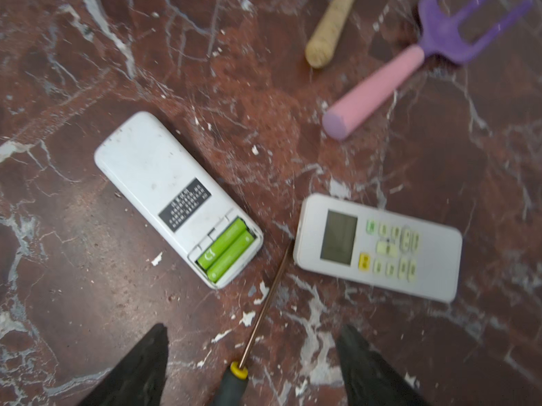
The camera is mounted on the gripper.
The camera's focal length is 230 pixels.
To get the white remote control out of the picture by the shortest sideways route, do I slide it left or right? Answer: left
If every pixel's y were replaced by height minus y, which side would the white remote control land on, left or right? Answer: left
